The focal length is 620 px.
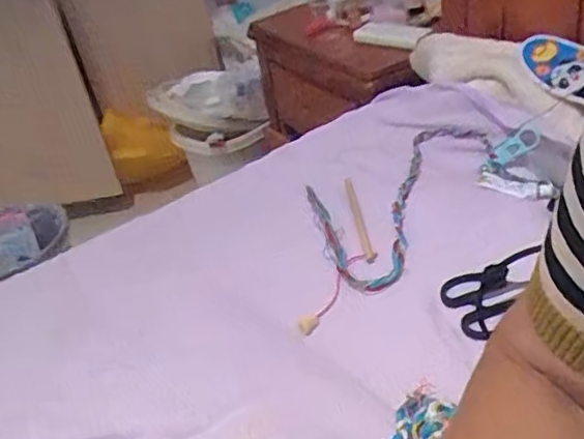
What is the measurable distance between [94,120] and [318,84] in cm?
52.7

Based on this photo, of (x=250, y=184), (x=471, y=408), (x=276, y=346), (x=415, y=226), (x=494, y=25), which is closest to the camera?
(x=471, y=408)

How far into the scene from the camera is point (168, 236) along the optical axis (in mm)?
760

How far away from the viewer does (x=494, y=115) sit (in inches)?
30.90

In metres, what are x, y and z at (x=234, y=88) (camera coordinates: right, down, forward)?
(-0.137, -0.311, 1.479)

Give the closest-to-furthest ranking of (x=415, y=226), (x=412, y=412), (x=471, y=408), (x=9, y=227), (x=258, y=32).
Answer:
(x=471, y=408), (x=412, y=412), (x=415, y=226), (x=9, y=227), (x=258, y=32)

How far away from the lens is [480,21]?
903 millimetres

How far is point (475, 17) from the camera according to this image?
901 millimetres

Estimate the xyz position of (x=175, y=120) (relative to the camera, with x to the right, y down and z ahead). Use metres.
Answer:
(-0.285, -0.242, 1.523)

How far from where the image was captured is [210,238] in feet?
2.492

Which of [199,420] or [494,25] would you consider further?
[494,25]

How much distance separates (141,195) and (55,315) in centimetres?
115.1

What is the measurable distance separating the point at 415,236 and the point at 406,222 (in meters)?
0.022

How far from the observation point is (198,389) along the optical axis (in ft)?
1.775

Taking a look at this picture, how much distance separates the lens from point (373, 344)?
55.5 centimetres

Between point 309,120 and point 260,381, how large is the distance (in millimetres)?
1037

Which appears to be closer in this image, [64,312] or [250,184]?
[64,312]

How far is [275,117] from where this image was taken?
5.093ft

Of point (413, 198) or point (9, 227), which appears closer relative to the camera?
point (413, 198)

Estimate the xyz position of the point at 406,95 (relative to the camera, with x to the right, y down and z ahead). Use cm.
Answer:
(16.8, -18.1, 91.2)

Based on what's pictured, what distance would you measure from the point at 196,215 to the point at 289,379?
29.4 centimetres

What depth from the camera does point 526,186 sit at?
2.276 ft

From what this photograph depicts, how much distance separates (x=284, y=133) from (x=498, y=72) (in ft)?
2.686
